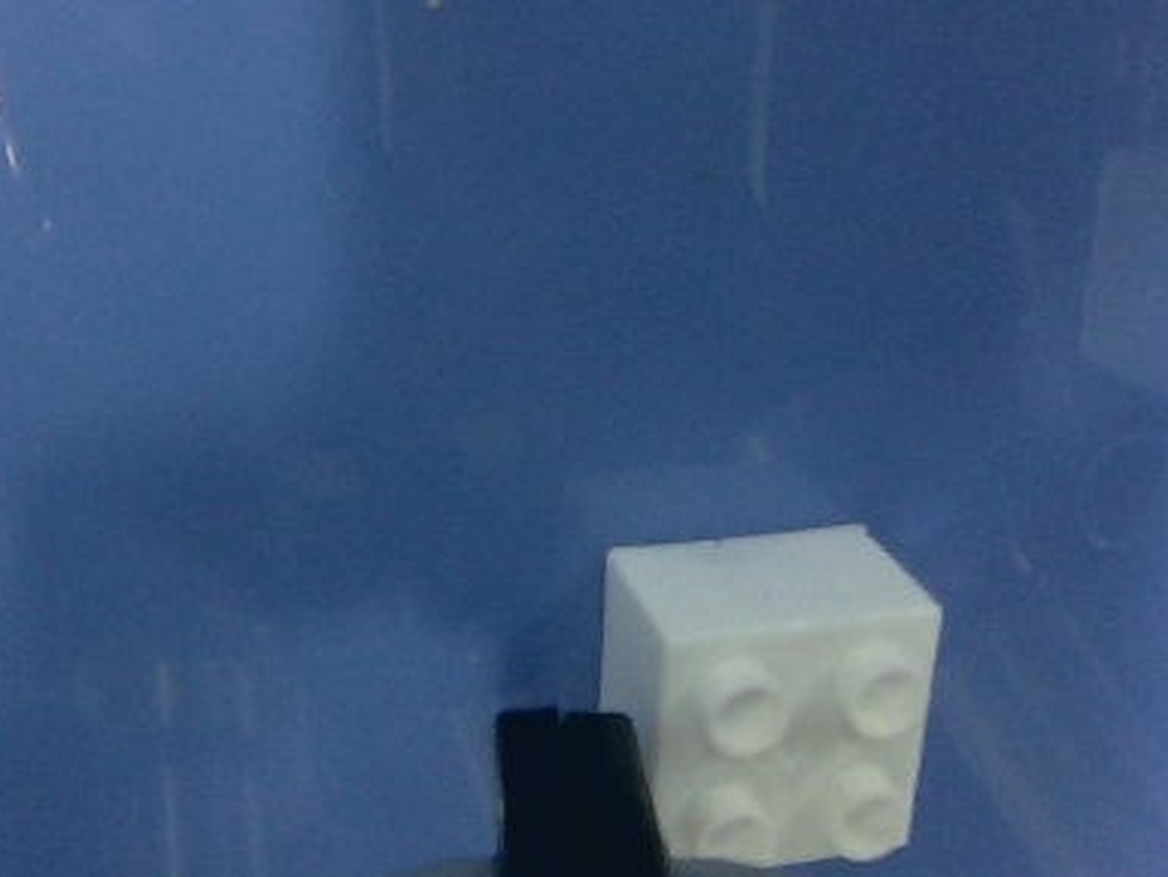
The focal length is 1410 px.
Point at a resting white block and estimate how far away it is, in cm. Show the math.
Location: (772, 693)
Opposite edges: (602, 696), (929, 696)
Size in the image = 929 - 602 = 327 px
Real size ≈ 3.6 cm
Depth = focal length * real size / size in the image = 1410 * 3.6 / 327 = 15.5 cm
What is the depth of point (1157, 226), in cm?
16.6
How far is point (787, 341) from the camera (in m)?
0.160
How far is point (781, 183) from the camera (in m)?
0.154
